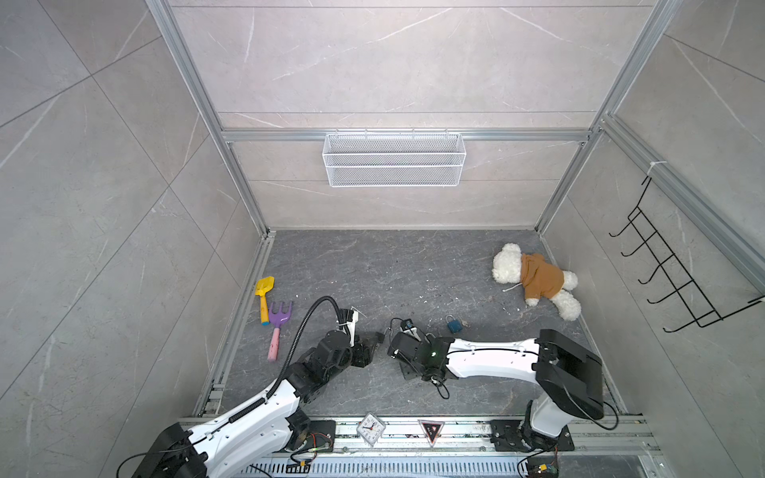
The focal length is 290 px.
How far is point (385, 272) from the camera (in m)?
1.09
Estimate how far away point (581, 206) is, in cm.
104.6
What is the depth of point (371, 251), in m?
1.16
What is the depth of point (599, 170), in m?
0.94
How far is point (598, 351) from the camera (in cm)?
94.8
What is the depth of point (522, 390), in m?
0.83
